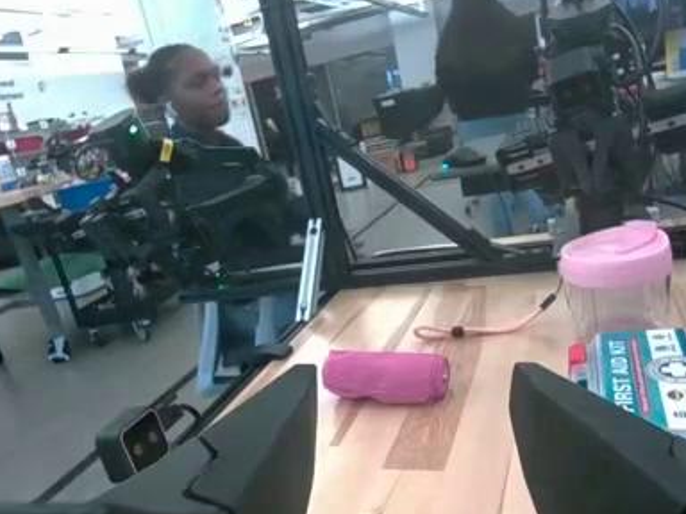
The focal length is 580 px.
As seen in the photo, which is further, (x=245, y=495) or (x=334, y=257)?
(x=334, y=257)

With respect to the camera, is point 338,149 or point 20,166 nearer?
point 338,149

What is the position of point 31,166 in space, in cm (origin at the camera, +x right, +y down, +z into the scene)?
(-196.0, -56.4, 370.9)

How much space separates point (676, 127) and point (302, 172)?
0.464 meters

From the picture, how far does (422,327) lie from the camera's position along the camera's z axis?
0.636 m

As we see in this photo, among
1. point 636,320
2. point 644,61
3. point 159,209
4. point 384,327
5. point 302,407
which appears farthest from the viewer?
point 159,209

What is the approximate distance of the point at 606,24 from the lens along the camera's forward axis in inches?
21.73

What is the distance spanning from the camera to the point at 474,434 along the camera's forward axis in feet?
1.388

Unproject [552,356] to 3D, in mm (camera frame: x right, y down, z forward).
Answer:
(189, 89, 510)

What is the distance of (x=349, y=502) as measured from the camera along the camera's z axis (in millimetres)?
380

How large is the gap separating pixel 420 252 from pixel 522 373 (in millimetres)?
763

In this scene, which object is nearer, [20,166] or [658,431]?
[658,431]

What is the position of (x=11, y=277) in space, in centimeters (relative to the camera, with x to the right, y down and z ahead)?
(-223.7, 14.2, 394.8)

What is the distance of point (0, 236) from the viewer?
3.482m

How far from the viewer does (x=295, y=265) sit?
955 mm

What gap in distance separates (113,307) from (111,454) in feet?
10.991

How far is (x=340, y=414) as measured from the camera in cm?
49.4

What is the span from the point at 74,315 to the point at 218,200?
9.777 feet

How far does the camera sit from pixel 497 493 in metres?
0.357

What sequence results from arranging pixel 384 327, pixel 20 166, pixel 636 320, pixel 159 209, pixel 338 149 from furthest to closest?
pixel 20 166, pixel 159 209, pixel 338 149, pixel 384 327, pixel 636 320

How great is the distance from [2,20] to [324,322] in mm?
5133

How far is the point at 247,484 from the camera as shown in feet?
0.206

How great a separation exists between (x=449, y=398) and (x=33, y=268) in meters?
3.484
